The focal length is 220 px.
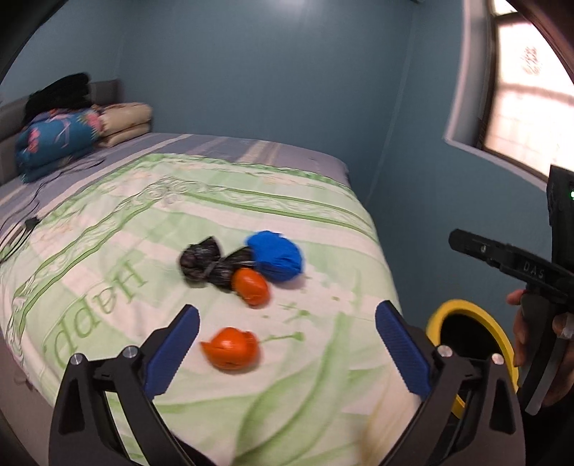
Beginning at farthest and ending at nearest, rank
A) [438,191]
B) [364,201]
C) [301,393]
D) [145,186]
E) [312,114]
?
[364,201], [312,114], [438,191], [145,186], [301,393]

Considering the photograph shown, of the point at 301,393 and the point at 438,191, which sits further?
the point at 438,191

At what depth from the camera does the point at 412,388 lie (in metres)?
0.064

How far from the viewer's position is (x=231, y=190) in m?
0.626

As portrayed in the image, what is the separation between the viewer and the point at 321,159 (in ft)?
4.472

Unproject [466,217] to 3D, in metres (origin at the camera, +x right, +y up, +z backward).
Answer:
(0.629, 0.094, -0.578)

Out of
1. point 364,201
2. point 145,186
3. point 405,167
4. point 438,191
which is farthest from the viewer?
point 364,201

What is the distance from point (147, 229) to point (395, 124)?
1684mm

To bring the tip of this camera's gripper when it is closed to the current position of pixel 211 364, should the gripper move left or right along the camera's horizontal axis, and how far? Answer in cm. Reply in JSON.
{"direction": "left", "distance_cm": 8.8}

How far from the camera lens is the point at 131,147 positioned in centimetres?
112.0

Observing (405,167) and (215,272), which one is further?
(405,167)

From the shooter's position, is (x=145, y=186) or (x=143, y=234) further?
(x=145, y=186)

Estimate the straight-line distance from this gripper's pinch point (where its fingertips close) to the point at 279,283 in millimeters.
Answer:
231

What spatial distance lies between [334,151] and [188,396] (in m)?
1.736

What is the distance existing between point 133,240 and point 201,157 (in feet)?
2.316

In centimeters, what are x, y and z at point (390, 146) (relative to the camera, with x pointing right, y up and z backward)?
(77.2, 72.8, -140.3)

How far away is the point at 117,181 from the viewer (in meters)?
0.577

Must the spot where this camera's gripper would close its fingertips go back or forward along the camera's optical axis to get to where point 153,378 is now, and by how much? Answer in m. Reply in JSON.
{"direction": "back", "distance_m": 0.072}

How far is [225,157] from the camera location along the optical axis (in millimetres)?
1075

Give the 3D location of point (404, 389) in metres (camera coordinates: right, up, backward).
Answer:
(0.162, -0.200, -0.221)

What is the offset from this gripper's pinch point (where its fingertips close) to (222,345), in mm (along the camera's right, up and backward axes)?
(-70, -75, -84)

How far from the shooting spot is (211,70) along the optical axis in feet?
4.234

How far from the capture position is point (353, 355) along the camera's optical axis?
0.841 ft

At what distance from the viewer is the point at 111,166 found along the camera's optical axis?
80.2 cm

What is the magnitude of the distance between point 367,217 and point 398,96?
1.336 m

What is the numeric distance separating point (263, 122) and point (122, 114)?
1.155m

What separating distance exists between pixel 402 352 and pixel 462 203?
2.672 ft
